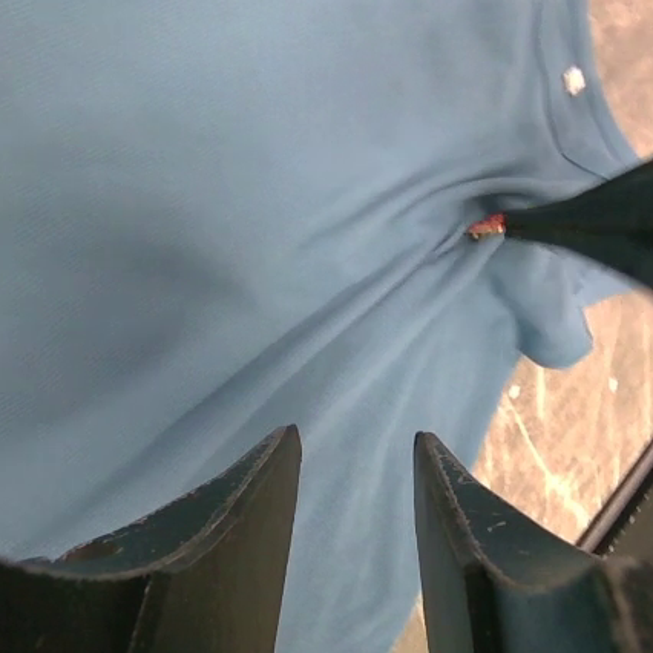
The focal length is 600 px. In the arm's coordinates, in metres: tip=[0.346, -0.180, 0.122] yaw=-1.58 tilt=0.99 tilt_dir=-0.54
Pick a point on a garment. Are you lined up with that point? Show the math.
Garment: pixel (181, 218)
Going straight down, the gripper lands at: (197, 399)
Gap right in the image ≈ -0.006 m
Gap up in the image ≈ 0.069 m
Image right, in the arm's axes = (cos(yaw), sin(yaw)) = (cos(-1.58), sin(-1.58)) = (-0.009, -1.000)
Image up, in the arm's axes = (-sin(yaw), cos(yaw)) = (1.000, -0.009)
Move = gap right × image right + gap up × image up = -0.006 × (-0.009, -1.000) + 0.069 × (1.000, -0.009) = (0.069, 0.005) m
Goal = tip + move = (0.346, -0.180) + (0.069, 0.005) = (0.415, -0.175) m
Length of the move = √(0.069² + 0.005²) = 0.069 m
Lined up (within 0.02 m)? 0.069 ≥ 0.02, so no
